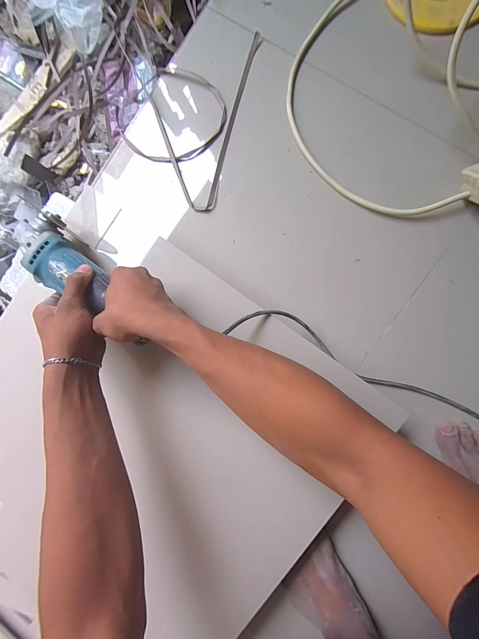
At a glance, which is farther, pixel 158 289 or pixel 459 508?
pixel 158 289

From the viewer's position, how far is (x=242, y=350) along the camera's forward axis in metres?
0.28

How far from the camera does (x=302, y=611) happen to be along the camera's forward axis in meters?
0.44

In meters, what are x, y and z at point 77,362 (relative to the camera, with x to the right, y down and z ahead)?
(-0.190, 0.051, 0.327)

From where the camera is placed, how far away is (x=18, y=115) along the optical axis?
0.61m

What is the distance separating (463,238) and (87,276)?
1.870ft

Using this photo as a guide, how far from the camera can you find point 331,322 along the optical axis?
1.569ft

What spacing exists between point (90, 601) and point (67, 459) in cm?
12.4

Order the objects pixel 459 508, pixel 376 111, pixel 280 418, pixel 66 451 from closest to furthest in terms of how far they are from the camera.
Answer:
1. pixel 459 508
2. pixel 280 418
3. pixel 66 451
4. pixel 376 111

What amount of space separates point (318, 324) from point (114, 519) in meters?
0.38

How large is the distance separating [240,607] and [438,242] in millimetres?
633

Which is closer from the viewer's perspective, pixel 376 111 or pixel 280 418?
pixel 280 418

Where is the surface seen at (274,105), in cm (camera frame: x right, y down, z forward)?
(6.1, -37.5, 48.7)

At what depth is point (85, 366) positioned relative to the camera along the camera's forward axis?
337mm

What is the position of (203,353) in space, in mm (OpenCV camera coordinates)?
(-37, 34, 283)

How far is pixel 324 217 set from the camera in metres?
0.47

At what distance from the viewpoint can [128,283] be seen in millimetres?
329

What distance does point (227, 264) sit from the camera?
0.50m

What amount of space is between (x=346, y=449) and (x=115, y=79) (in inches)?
31.19

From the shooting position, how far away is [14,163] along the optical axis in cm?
61.2

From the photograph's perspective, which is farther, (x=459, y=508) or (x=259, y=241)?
(x=259, y=241)

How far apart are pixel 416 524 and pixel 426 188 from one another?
1.592 ft

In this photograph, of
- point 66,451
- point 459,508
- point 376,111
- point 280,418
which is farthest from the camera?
point 376,111
